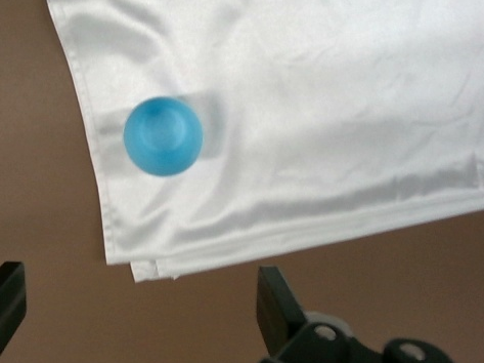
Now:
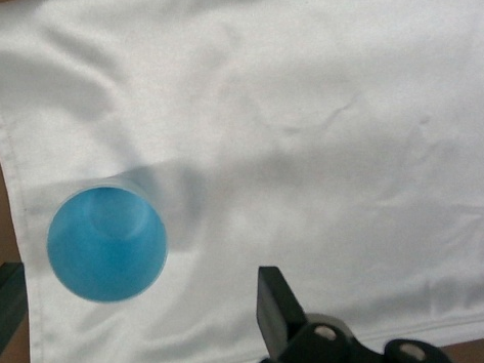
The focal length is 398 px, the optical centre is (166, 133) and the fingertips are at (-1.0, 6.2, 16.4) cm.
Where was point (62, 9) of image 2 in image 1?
out of view
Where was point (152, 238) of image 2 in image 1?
[189, 148]
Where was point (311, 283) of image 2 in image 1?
[308, 181]
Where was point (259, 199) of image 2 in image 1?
[267, 118]
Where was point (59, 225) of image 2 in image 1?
[122, 140]
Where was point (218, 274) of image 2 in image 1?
[238, 175]
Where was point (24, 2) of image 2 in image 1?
out of view
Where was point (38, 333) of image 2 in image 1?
[108, 220]
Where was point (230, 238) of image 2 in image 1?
[246, 148]
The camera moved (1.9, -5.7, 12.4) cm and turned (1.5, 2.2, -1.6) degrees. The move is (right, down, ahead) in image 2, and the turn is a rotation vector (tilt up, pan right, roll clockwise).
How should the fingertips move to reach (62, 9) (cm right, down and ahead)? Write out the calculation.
Same point in image 1: out of view, so can't triangulate
Depth by eye ≈ 30.1 cm
Right of the camera = (x − centre x) × depth / focal length = (62 − 166) × 30.1 / 398 = -7.9 cm
Down from the camera = (y − centre y) × depth / focal length = (9 − 133) × 30.1 / 398 = -9.4 cm
Offset = (right, down, depth) − fingertips = (-7.9, -9.4, 30.1) − (-1.0, 6.2, 16.4) = (-6.9, -15.6, 13.7) cm
Would closing now pinch that exact spot? no
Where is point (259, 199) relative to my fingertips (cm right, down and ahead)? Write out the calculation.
Same point in image 1: (267, 118)
Lens distortion: small
Corrected for the turn = (267, 118) rotated by (-1.5, -2.2, 1.6) degrees = (251, 131)
Parallax in y = 131 − 199 = -68 px
Pixels from centre = 131 − 133 = -2 px
Depth = (focal length × move down − pixels from centre × move ahead) / parallax = (398 × (-5.7) − (-2) × 12.4) / (-68) = (-2268.6 − (-24.8)) / (-68) = -2243.8 / (-68) = 33.0 cm
Right of the camera = (x − centre x) × depth / focal length = (259 − 166) × 33.0 / 398 = 7.7 cm
Down from the camera = (y − centre y) × depth / focal length = (199 − 133) × 33.0 / 398 = 5.5 cm
Offset = (right, down, depth) − fingertips = (7.7, 5.5, 33.0) − (-1.0, 6.2, 16.4) = (8.7, -0.7, 16.6) cm
Would closing now pinch that exact spot? no
